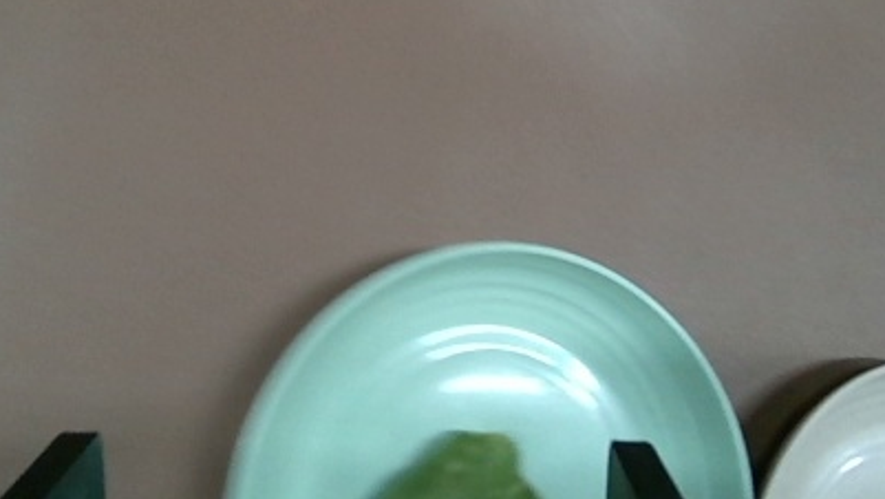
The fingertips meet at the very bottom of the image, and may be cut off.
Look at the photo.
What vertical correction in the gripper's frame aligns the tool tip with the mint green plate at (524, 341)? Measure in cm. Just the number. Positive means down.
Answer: 2.4
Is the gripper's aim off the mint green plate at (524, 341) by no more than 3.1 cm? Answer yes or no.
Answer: no
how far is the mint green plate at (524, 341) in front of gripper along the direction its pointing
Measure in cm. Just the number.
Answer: 16.7
